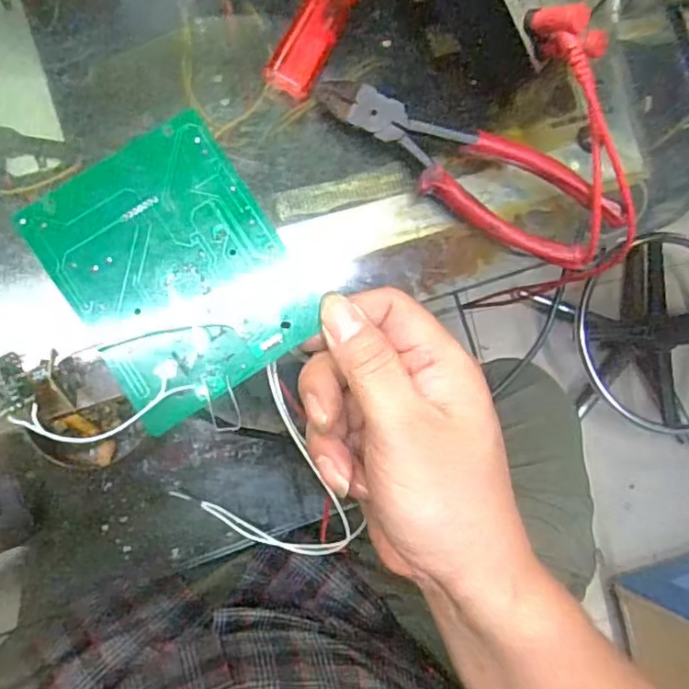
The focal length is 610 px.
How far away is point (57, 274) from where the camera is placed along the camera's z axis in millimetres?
261

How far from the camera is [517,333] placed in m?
1.206

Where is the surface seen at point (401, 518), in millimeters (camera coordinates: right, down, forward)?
(23, 69, 243)

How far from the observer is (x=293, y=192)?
0.977 ft

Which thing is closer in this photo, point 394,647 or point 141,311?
point 141,311

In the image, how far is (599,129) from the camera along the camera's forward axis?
0.274 metres

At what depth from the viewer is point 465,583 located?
0.808 ft

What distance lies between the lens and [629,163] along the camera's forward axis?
0.333 metres

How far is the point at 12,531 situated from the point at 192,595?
0.143 m

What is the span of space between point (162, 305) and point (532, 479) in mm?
443

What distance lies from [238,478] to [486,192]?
0.237 meters

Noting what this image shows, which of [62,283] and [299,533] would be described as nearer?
[62,283]

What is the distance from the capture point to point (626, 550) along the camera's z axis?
48.19 inches

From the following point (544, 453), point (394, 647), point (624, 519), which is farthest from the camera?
point (624, 519)

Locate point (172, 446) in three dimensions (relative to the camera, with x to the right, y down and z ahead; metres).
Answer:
(-0.112, 0.066, 0.398)

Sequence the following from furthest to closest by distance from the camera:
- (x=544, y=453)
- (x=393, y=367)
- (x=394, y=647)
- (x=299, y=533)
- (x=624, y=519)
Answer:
(x=624, y=519) > (x=544, y=453) > (x=394, y=647) > (x=299, y=533) > (x=393, y=367)

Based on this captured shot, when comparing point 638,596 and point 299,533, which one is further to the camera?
point 638,596

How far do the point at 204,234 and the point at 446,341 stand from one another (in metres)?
0.115

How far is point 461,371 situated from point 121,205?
0.537 ft

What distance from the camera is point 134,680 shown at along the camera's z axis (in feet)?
1.201

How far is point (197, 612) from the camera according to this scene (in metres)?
0.456

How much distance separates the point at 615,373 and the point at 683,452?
0.213 metres

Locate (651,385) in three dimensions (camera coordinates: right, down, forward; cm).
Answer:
(59.9, 8.0, 119.3)
